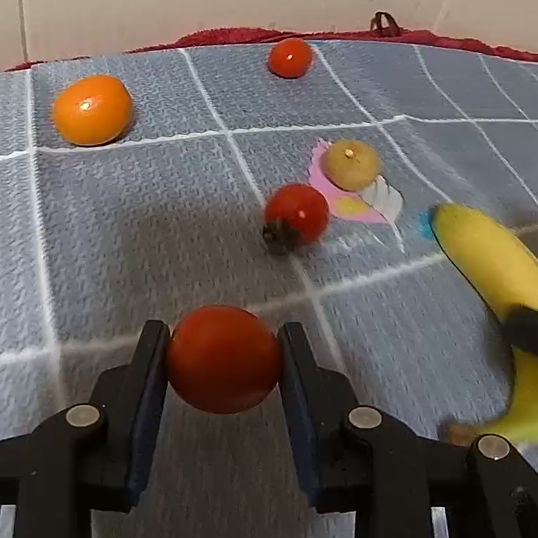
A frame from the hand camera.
> Give me the width of the small tan fruit located at x=351, y=164, please. (in centimetres) Round it. Just the number.
3
> Order the small tan fruit located at x=351, y=164 and the red tomato located at x=222, y=359 by distance to the camera: which is closest?
red tomato
